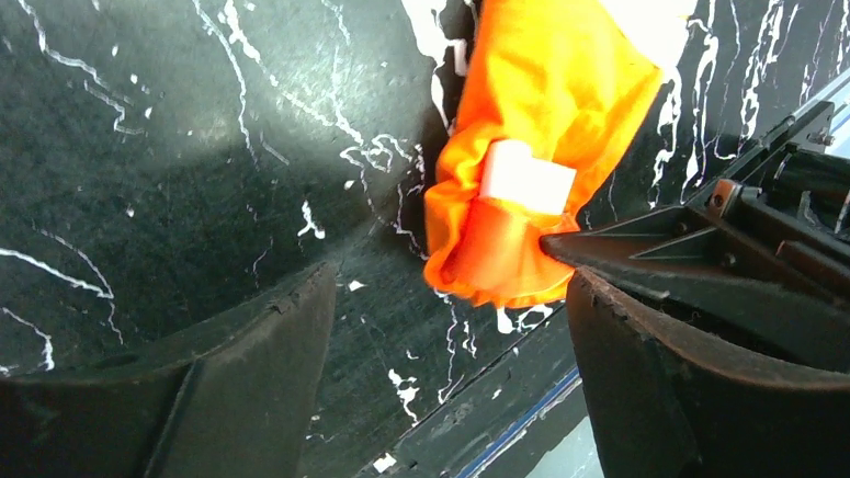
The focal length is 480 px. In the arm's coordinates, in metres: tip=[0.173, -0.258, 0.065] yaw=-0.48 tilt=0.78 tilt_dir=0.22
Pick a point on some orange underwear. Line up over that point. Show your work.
Orange underwear: pixel (542, 116)
Spot straight below the gripper: (372, 224)
Offset right in the image ~ 0.058 m
Offset up in the image ~ 0.039 m
Image right, in the arm's axes = (cos(yaw), sin(yaw)) = (cos(-0.48), sin(-0.48)) = (0.887, -0.462)
Image up, in the arm's axes = (-sin(yaw), cos(yaw)) = (0.462, 0.887)
Move = offset right * image right + offset up * image up = 0.058 * (0.887, -0.462) + 0.039 * (0.462, 0.887) = (0.069, 0.008) m
Target = tip + move = (0.173, -0.258) + (0.069, 0.008) = (0.242, -0.250) m
Distance to move = sqrt(0.069**2 + 0.008**2) = 0.069 m
Lined up before moving (within 0.02 m)? 0.069 >= 0.02, so no
